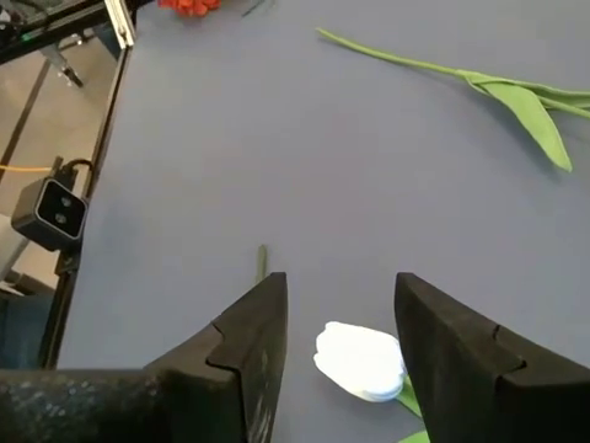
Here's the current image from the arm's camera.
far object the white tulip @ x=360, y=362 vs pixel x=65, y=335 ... pixel x=65, y=335
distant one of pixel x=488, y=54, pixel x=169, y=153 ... pixel x=169, y=153
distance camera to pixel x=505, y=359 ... 6.1 centimeters
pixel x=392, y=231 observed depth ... 26.5 centimeters
